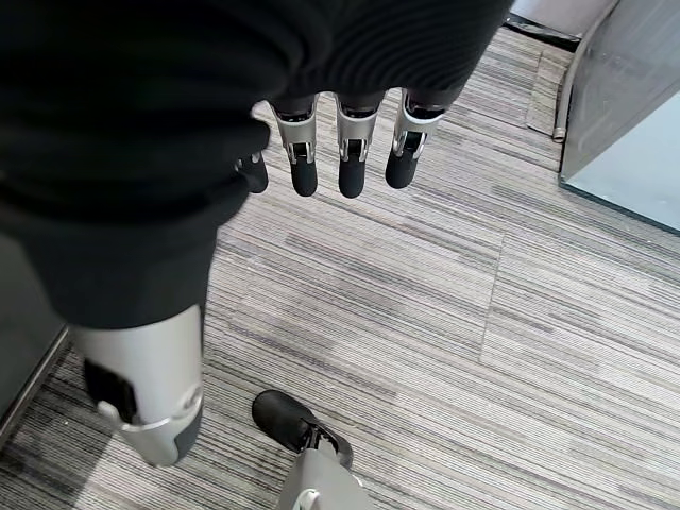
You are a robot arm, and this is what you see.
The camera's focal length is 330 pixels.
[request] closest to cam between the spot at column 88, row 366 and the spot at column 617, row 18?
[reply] the spot at column 88, row 366
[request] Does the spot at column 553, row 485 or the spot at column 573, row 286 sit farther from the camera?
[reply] the spot at column 573, row 286
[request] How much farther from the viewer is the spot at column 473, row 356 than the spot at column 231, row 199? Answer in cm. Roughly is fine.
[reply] 54 cm
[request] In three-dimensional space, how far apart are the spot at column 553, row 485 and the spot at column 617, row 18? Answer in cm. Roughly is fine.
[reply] 98 cm
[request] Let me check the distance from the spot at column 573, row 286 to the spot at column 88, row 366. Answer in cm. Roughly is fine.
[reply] 83 cm
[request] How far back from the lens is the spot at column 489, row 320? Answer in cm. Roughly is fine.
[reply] 64 cm
